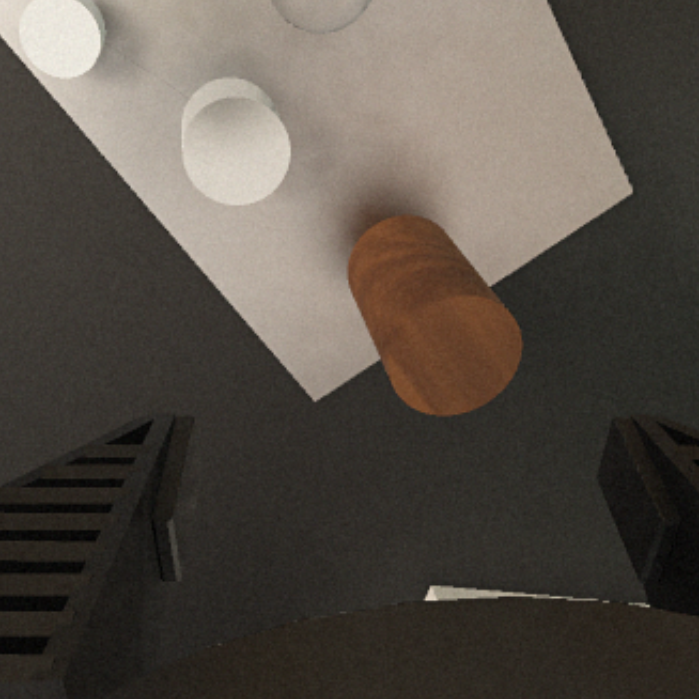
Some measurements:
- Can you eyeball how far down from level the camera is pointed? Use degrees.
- 59 deg
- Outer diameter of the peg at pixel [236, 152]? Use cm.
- 3 centimetres
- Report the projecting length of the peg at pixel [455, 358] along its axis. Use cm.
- 6 centimetres
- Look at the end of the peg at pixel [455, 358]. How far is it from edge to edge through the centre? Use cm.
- 4 centimetres
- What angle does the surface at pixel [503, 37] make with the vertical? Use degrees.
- 90 deg
